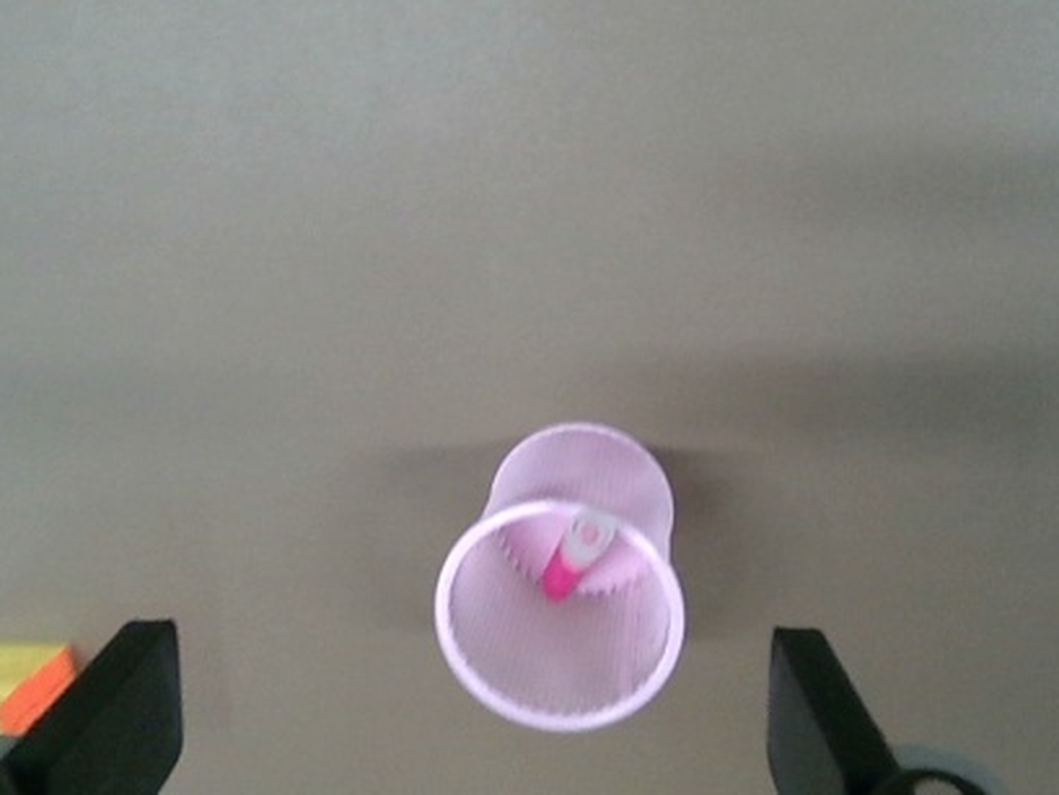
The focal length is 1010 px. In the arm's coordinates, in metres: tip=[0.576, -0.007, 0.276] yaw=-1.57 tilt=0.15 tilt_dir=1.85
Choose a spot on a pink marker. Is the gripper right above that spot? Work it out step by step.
Pink marker: at (568, 565)
Spot straight below the gripper: (608, 367)
Gap right in the picture ≈ -0.019 m
Gap up in the picture ≈ -0.090 m
Picture right, in the arm's axes = (cos(yaw), sin(yaw)) = (cos(-1.57), sin(-1.57)) = (0.001, -1.000)
Picture up, in the arm's axes = (-sin(yaw), cos(yaw)) = (1.000, 0.001)
Move = gap right × picture right + gap up × picture up = -0.019 × (0.001, -1.000) + (-0.090) × (1.000, 0.001) = (-0.090, 0.019) m
Goal = tip + move = (0.576, -0.007) + (-0.090, 0.019) = (0.486, 0.012) m
Distance to move = √((-0.090)² + 0.019²) = 0.092 m
Lined up (within 0.02 m)? 0.092 ≥ 0.02, so no
